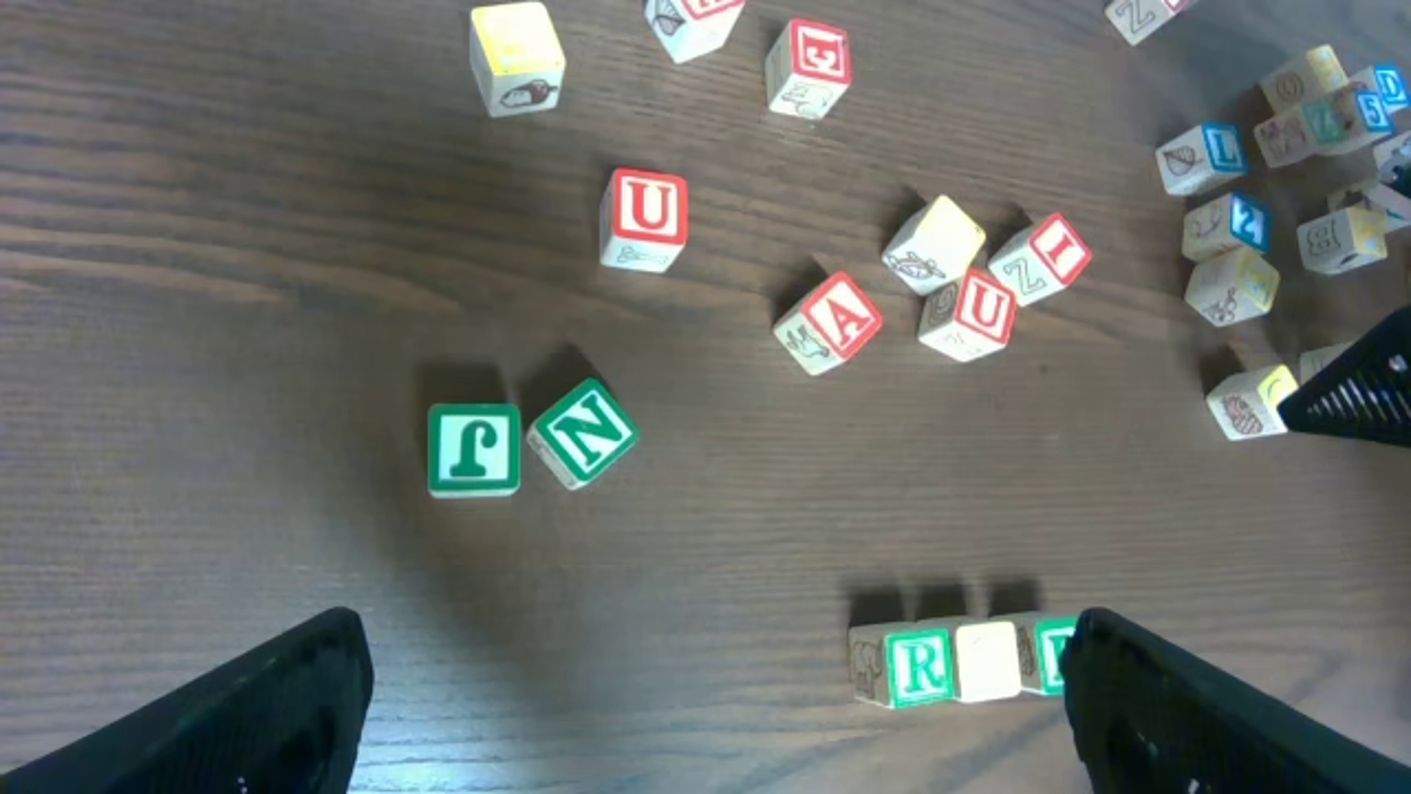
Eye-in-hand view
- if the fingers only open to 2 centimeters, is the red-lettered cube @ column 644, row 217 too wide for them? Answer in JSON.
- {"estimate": true}
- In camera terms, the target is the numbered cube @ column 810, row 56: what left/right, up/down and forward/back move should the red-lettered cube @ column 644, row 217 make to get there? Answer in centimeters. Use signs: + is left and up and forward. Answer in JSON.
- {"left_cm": -7.1, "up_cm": 8.5, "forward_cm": 4.3}
